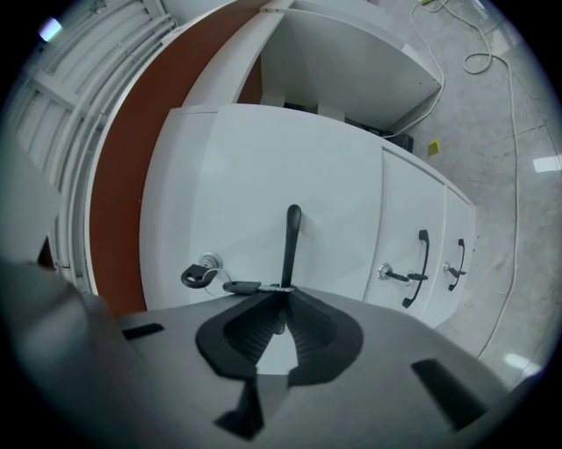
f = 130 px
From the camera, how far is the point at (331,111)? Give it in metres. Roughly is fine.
0.55 m
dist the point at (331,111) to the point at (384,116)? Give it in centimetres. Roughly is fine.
28 cm
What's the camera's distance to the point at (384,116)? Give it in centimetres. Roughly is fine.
47 cm
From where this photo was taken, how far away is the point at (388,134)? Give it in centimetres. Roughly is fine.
54 cm
